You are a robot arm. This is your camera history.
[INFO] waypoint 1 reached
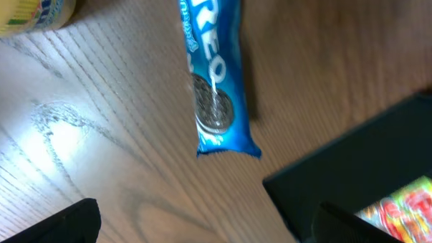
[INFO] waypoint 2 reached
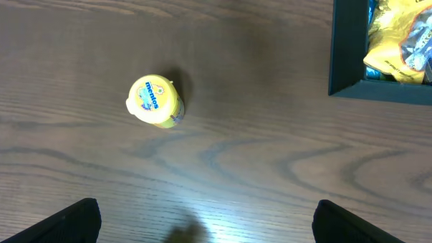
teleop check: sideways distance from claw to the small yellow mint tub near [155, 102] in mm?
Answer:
54mm to the left.
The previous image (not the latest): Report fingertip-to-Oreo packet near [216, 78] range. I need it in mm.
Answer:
85mm.
